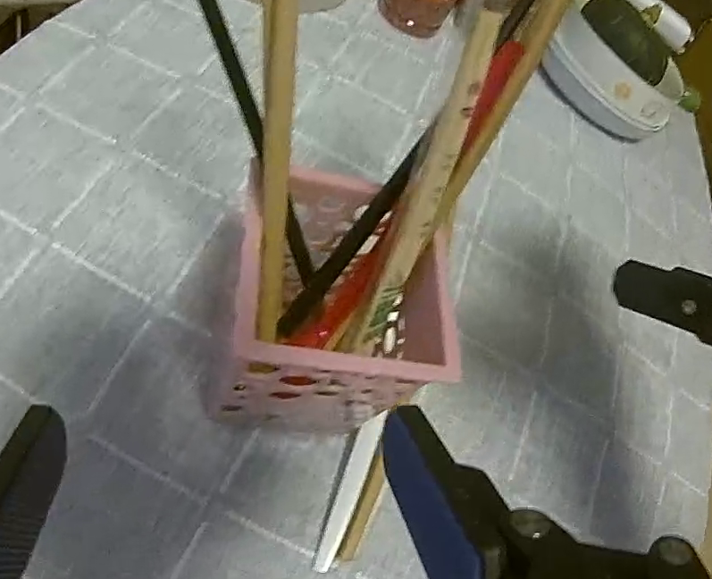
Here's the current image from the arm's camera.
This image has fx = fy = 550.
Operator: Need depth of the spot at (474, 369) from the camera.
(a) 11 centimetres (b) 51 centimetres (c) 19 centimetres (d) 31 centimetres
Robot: (d)
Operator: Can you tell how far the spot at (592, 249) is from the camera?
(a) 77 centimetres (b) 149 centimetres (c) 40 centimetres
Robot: (c)
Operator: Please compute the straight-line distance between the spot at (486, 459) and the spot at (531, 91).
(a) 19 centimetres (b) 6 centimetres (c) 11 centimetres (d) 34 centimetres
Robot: (d)
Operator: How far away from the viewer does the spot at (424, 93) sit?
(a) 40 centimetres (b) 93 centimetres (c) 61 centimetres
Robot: (a)
